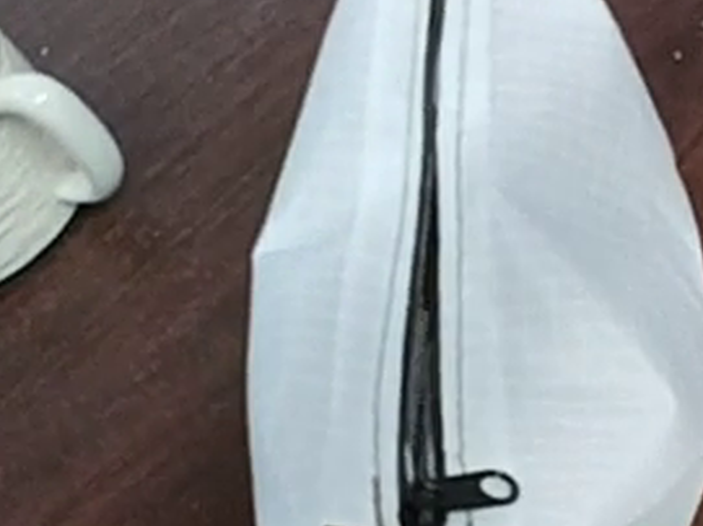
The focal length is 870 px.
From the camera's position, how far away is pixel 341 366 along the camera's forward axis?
166 millimetres

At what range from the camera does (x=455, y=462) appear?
0.152 m

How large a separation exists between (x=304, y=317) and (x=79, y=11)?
36.9cm

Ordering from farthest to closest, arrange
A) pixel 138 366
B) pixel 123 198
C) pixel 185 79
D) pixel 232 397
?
1. pixel 185 79
2. pixel 123 198
3. pixel 138 366
4. pixel 232 397

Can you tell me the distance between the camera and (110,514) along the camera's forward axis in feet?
0.887

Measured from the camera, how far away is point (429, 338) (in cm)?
17.4

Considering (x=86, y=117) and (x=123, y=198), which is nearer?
(x=86, y=117)

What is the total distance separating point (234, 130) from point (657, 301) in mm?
220

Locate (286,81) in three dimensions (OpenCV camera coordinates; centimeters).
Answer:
(-2.8, -7.8, 37.2)

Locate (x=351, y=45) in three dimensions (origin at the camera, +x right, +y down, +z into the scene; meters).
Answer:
(0.000, -0.054, 0.212)

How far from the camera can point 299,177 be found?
200mm

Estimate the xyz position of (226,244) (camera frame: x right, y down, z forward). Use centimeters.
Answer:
(-4.6, -0.7, 32.4)

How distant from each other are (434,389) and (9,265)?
0.791 ft

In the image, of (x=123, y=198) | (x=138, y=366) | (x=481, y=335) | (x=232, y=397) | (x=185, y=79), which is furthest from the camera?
(x=185, y=79)

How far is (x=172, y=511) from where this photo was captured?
264 millimetres

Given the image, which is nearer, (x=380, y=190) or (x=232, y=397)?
(x=380, y=190)

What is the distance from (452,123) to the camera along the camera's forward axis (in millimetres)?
203

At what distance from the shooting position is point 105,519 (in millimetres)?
270

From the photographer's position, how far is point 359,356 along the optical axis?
169 millimetres

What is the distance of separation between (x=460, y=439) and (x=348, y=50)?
103mm

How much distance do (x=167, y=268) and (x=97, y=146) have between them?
0.054 m

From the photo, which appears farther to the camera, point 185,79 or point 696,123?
point 185,79

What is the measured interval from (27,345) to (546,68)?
0.746 ft
